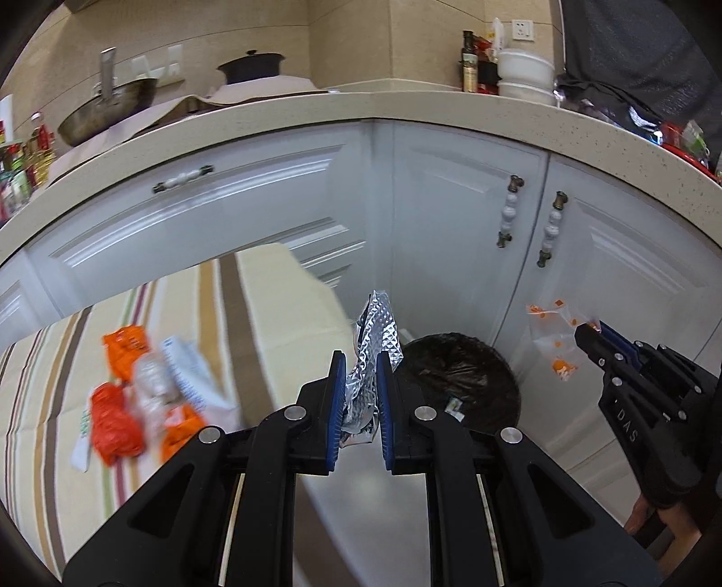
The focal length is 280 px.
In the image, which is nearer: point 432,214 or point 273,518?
point 273,518

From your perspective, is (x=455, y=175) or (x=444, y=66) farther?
(x=444, y=66)

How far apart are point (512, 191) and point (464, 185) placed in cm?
11.8

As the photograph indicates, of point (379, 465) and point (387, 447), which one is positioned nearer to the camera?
point (387, 447)

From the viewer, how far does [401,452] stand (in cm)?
6.6

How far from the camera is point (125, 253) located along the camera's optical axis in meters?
0.379

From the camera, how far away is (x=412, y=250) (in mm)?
642

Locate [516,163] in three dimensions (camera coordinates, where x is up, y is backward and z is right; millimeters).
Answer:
(188, -331, 225)

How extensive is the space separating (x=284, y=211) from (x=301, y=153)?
0.127 metres

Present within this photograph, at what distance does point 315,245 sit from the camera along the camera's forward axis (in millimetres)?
649

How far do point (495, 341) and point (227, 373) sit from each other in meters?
0.489

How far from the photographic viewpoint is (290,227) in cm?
58.2

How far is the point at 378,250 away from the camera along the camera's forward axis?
2.477ft

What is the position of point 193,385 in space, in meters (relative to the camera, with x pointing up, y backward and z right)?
(-0.070, -0.171, -0.125)

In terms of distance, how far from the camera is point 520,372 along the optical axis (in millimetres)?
477

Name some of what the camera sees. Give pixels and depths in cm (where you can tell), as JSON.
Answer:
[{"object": "white-and-blue packet", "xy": [190, 375], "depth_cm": 17.9}, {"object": "striped tablecloth", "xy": [253, 325], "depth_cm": 26.5}, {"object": "wok", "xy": [108, 109]}, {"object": "dark lidded pot", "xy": [251, 68], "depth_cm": 51.0}, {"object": "speckled beige countertop", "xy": [406, 109], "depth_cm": 43.4}, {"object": "crumpled clear bag", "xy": [151, 389]}]

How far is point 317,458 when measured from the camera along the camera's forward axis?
0.212ft

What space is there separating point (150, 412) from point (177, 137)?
0.415 meters
